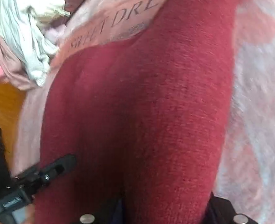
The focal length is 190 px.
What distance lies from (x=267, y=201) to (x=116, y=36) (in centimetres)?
28.7

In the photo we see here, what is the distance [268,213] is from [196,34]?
114 millimetres

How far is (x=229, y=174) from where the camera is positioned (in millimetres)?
111

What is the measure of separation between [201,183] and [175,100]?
0.129 feet

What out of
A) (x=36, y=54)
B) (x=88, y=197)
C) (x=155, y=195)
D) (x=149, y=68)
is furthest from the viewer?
(x=36, y=54)

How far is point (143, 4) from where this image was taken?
26.9 cm

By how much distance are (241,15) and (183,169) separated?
146 millimetres

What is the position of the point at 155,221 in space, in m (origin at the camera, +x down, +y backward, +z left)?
(0.049, -0.075, -0.007)

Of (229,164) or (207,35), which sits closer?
(207,35)

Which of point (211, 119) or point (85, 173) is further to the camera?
point (85, 173)

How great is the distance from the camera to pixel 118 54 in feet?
0.594

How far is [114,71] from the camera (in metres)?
0.149

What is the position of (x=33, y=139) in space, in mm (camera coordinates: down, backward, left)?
(73, -530, 331)

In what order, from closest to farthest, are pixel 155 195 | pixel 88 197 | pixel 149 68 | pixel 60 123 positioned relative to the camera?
pixel 155 195, pixel 149 68, pixel 88 197, pixel 60 123

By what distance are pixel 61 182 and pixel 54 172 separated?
0.040 ft

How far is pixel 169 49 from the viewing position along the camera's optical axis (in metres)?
0.097

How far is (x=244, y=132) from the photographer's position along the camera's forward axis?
4.42 inches

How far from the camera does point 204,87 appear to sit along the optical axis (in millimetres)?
86

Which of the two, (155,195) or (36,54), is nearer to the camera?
(155,195)

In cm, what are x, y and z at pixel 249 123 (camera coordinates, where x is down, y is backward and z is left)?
(0.6, -11.1, -7.4)

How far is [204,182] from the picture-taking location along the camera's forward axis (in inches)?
3.04

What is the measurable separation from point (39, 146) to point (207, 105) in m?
0.482

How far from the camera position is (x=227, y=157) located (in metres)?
0.116
